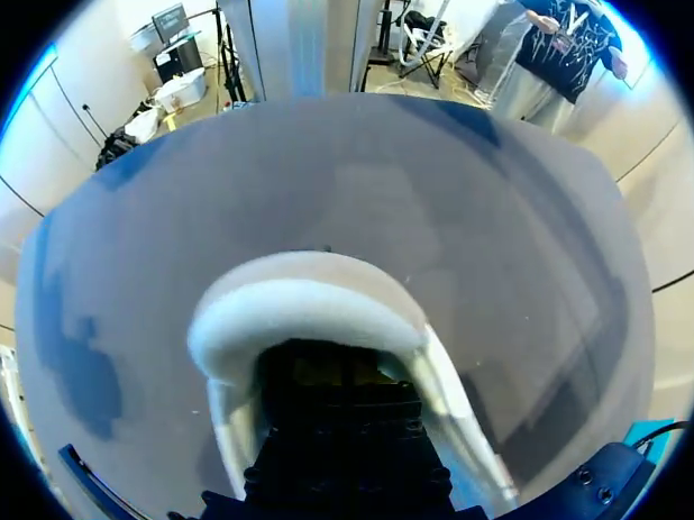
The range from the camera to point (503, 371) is 5.6 inches.
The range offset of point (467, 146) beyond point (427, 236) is 1.7 inches.
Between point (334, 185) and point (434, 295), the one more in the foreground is point (434, 295).
